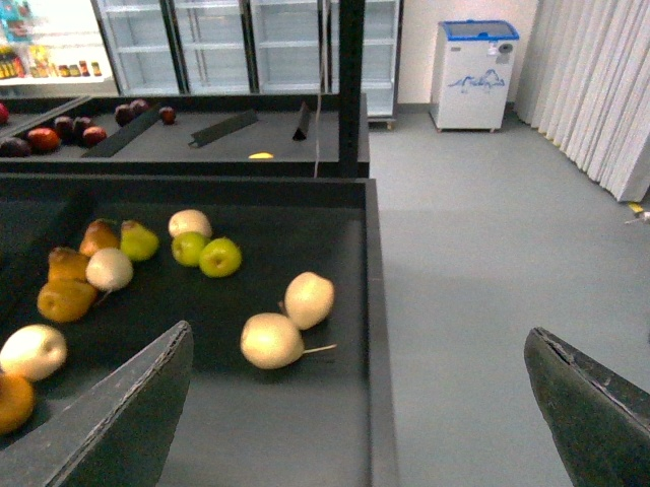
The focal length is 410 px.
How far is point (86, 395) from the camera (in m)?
0.073
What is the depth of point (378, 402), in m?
0.484
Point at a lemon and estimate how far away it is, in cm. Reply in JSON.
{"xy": [15, 402], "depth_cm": 52.3}
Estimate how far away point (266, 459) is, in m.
0.495
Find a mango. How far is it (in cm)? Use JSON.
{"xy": [66, 300], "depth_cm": 67.9}
